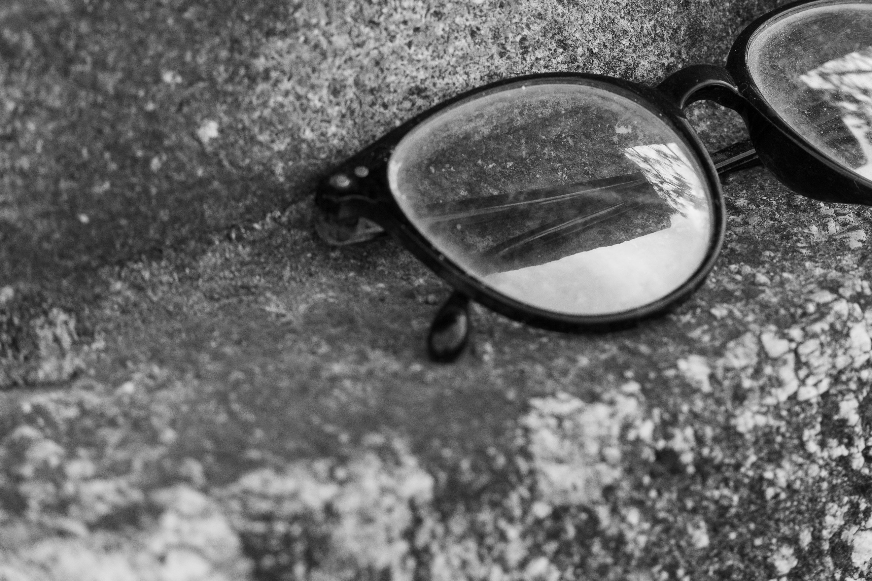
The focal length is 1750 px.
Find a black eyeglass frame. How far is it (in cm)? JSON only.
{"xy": [766, 152], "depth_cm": 32.6}
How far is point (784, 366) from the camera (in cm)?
28.4
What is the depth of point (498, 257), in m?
0.290
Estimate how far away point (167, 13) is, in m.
0.278
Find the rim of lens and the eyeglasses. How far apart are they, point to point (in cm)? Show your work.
Rim of lens: pixel (539, 311), depth ≈ 28.4 cm
Eyeglasses: pixel (652, 185), depth ≈ 30.6 cm
Difference across the image ≈ 2.8 cm
Depth difference = 30.6 − 28.4 = 2.2 cm
Distance = √(difference across the image² + depth difference²) = √(2.8² + 2.2²) = 3.6 cm
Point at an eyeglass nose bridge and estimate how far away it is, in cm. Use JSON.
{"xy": [704, 87], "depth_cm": 31.9}
